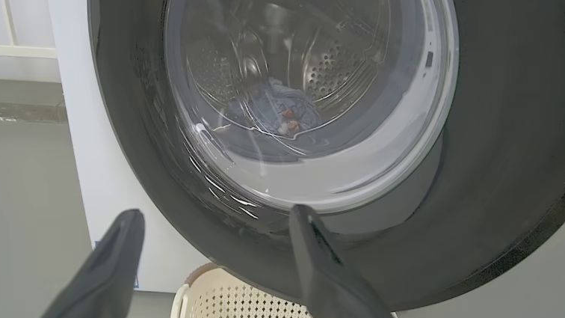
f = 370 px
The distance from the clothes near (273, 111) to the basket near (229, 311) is 13.0 inches.
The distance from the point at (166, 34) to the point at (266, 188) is 9.1 inches.
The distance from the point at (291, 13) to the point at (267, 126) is 5.8 inches.
